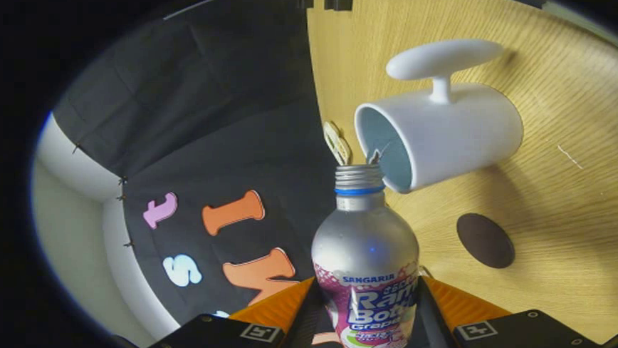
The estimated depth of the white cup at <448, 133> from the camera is 10 centimetres.
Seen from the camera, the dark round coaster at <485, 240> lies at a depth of 18 centimetres.
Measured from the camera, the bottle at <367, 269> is 9 centimetres away.
